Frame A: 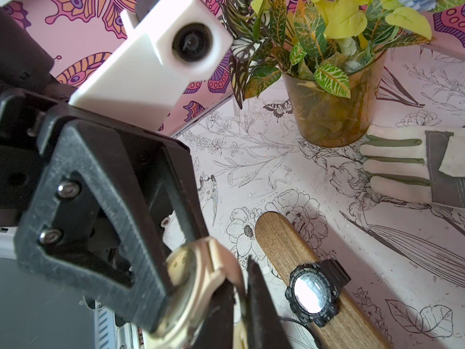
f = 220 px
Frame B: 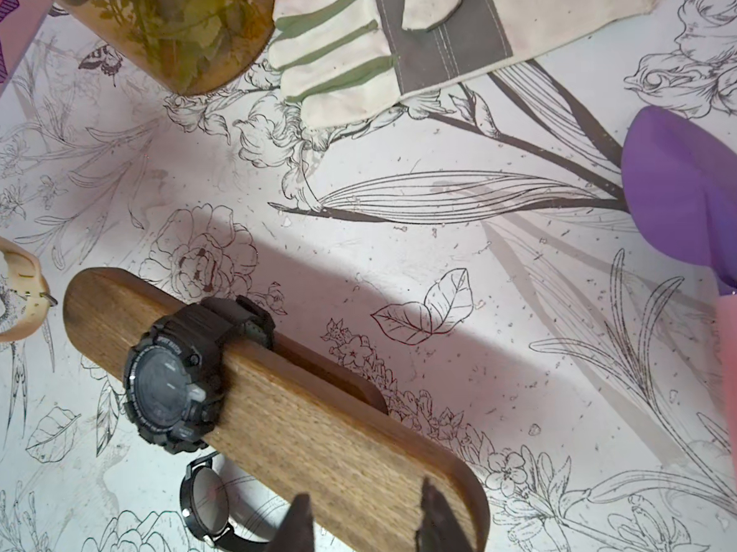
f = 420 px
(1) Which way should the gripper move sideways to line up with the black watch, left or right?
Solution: left
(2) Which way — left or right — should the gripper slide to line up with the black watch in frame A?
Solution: right
